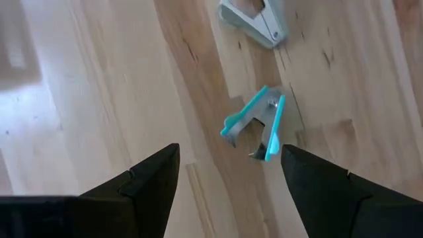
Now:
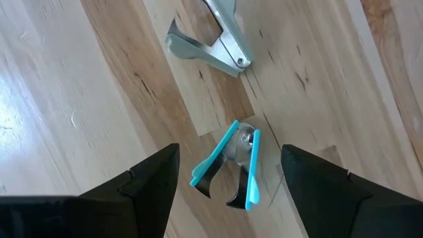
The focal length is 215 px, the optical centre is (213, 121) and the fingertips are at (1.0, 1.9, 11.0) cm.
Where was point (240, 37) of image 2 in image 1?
[279, 13]
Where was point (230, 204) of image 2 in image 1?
[252, 156]
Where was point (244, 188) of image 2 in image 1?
[265, 145]
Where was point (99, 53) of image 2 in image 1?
[156, 20]
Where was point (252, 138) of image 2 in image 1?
[277, 103]
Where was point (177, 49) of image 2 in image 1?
[226, 17]
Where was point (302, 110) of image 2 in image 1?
[324, 85]
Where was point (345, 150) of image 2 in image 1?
[359, 125]
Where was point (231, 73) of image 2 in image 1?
[266, 46]
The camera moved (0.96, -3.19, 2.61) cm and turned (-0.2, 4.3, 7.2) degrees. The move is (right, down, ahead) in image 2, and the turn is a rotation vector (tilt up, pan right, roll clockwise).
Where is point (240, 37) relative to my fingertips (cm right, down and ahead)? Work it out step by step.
In image 1: (279, 13)
Lens distortion: small
Corrected for the turn = (279, 13) rotated by (0.2, -4.3, -7.2) degrees = (248, 8)
Disparity in y = 8 − 37 = -29 px
Pixels from centre = 8 − 121 = -113 px
Depth = (focal length × move down − pixels from centre × move ahead) ÷ disparity = (215 × (-3.19) − (-113) × 2.61) ÷ (-29) = (-685.85 − (-294.93)) ÷ (-29) = -390.92 ÷ (-29) = 13.5 cm
Right of the camera = (x − centre x) × depth ÷ focal length = (240 − 213) × 13.5 ÷ 215 = 1.7 cm
Down from the camera = (y − centre y) × depth ÷ focal length = (37 − 121) × 13.5 ÷ 215 = -5.3 cm
Offset = (right, down, depth) − fingertips = (1.7, -5.3, 13.5) − (1.0, 1.9, 11.0) = (0.7, -7.2, 2.5) cm
Between the fingers? no
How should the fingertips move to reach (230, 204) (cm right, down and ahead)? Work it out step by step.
In image 1: (252, 156)
Lens distortion: small
Corrected for the turn = (252, 156) rotated by (0.2, -4.3, -7.2) degrees = (240, 151)
Disparity in y = 151 − 204 = -53 px
Pixels from centre = 151 − 121 = 30 px
Depth = (focal length × move down − pixels from centre × move ahead) ÷ disparity = (215 × (-3.19) − 30 × 2.61) ÷ (-53) = (-685.85 − 78.3) ÷ (-53) = -764.15 ÷ (-53) = 14.4 cm
Right of the camera = (x − centre x) × depth ÷ focal length = (230 − 213) × 14.4 ÷ 215 = 1.1 cm
Down from the camera = (y − centre y) × depth ÷ focal length = (204 − 121) × 14.4 ÷ 215 = 5.6 cm
Offset = (right, down, depth) − fingertips = (1.1, 5.6, 14.4) − (1.0, 1.9, 11.0) = (0.1, 3.7, 3.4) cm
Between the fingers? no
